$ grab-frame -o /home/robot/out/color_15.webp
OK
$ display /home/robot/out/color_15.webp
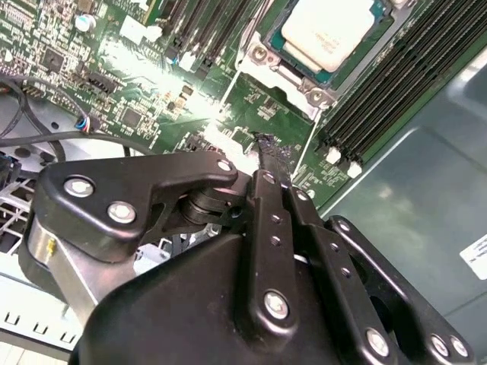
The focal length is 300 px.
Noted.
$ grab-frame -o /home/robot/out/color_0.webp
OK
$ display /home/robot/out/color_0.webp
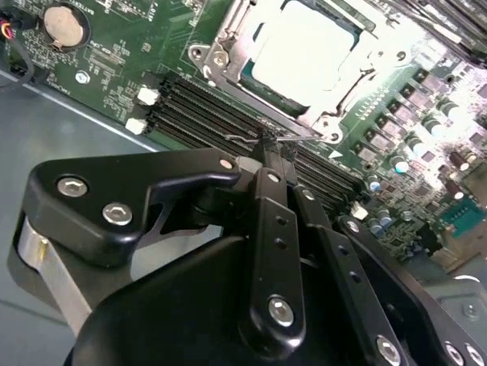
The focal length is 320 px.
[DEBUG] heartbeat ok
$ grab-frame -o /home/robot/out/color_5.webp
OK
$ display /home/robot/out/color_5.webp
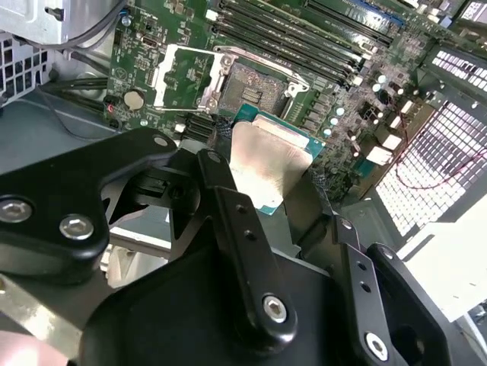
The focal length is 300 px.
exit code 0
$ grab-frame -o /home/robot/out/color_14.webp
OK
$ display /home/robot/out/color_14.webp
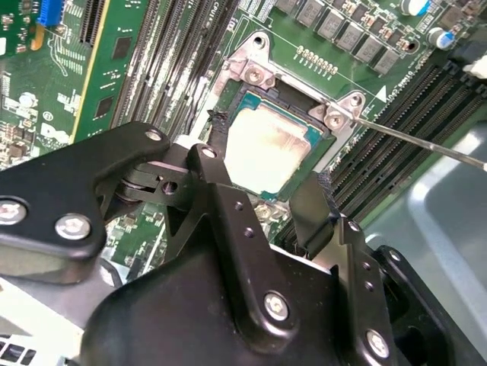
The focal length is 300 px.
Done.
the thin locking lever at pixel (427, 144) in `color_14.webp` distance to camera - 0.107 m.
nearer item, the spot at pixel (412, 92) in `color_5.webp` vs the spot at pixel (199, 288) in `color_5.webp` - The spot at pixel (199, 288) in `color_5.webp`.
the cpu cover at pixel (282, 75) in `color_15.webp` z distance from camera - 0.190 m.
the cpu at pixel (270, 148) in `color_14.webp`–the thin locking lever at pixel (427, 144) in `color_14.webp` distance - 0.074 m.
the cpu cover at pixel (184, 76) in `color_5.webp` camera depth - 0.305 m.
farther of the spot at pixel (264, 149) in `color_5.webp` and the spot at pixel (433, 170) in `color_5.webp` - The spot at pixel (433, 170) in `color_5.webp`.
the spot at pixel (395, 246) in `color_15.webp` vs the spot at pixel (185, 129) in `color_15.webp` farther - The spot at pixel (185, 129) in `color_15.webp`.
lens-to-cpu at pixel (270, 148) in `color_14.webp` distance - 0.160 m.
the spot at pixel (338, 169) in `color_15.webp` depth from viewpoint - 0.212 m.
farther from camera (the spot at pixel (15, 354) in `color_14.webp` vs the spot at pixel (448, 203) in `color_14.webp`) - The spot at pixel (15, 354) in `color_14.webp`.
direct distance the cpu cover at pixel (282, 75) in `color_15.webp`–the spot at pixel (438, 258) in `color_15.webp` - 0.133 m.
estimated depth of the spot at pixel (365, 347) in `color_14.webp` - 0.063 m.
